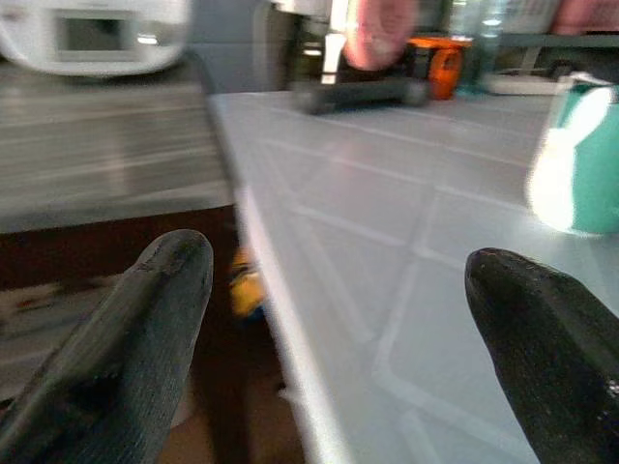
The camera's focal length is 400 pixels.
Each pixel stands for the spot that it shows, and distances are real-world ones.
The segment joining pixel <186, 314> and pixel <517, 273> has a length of 7.0 centimeters.
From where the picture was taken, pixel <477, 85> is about 64.9 centimeters away.
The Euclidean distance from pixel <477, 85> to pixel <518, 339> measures 67.3 centimeters.
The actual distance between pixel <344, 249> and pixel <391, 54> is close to 45.1 centimeters.
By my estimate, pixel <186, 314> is 8.2 centimeters from the camera.
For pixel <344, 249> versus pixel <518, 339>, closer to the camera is pixel <518, 339>.
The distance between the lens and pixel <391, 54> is 59.7 centimeters.
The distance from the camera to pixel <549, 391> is 6.9 centimeters.
